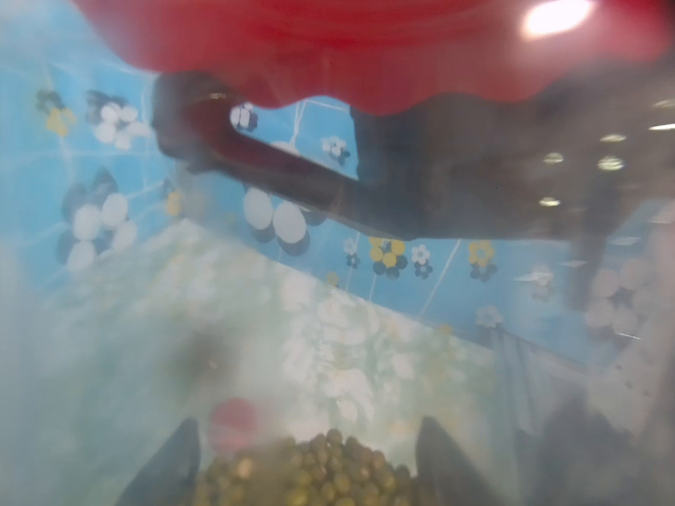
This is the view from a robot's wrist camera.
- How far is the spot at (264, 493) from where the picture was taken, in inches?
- About 3.2 in
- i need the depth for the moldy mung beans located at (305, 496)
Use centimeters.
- About 7.9 cm
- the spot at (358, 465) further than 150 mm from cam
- No
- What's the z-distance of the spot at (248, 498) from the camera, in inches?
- About 3.1 in
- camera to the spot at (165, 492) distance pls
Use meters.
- About 0.073 m
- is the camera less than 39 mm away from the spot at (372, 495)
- No
